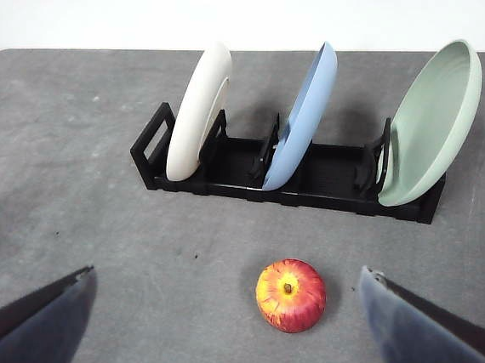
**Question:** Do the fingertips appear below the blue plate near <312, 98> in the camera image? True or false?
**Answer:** True

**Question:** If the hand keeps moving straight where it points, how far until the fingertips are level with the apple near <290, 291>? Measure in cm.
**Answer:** 20.9

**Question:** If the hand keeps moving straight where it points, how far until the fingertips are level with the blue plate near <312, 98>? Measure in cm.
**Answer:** 29.0

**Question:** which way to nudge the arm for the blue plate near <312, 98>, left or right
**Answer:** right

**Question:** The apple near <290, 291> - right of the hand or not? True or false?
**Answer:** True

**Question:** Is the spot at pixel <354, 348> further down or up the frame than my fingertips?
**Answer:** Down

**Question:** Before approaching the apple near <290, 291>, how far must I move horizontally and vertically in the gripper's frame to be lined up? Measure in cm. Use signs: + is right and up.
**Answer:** [5.4, -14.8]

